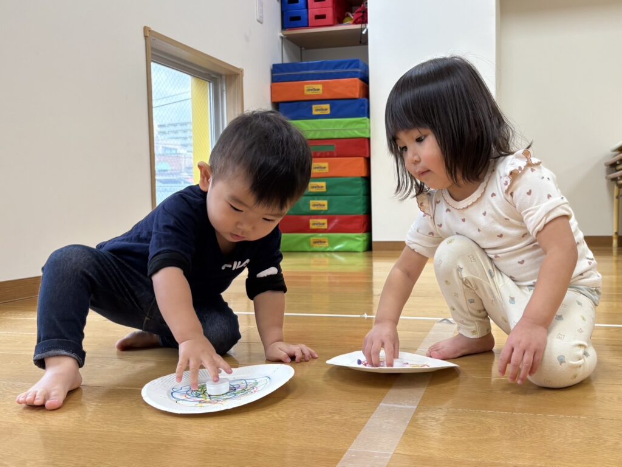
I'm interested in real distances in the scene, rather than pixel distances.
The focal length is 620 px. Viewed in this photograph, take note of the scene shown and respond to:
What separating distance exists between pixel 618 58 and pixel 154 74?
2548 mm

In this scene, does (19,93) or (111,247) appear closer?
(111,247)

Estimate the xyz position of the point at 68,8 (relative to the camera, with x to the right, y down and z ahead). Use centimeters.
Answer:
(-79, -74, 202)

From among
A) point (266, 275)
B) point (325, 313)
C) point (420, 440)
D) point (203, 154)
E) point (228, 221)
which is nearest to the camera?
point (420, 440)

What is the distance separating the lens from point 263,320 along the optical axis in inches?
43.4

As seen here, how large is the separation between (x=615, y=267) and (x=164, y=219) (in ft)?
6.51

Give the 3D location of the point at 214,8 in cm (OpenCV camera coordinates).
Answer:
(-46, -107, 294)

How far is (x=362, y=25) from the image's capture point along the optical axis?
3.52 metres

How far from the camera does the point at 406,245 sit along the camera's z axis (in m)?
1.12

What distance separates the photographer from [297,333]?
130 centimetres

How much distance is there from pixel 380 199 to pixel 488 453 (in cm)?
285

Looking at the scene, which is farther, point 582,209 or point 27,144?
point 582,209

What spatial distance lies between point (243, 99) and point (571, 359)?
8.73 feet

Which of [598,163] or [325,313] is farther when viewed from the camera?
[598,163]

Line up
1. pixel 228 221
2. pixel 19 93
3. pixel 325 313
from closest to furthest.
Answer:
1. pixel 228 221
2. pixel 325 313
3. pixel 19 93

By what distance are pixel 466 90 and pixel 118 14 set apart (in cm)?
173

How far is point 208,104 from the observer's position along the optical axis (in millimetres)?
3297

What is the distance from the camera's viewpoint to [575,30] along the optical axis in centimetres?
353

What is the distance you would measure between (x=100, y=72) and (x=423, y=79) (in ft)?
5.13

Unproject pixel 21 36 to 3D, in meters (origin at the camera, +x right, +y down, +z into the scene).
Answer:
(-0.85, -0.58, 1.82)

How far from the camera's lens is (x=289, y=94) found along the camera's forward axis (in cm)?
352

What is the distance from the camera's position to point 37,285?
75.2 inches

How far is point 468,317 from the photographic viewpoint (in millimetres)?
1066
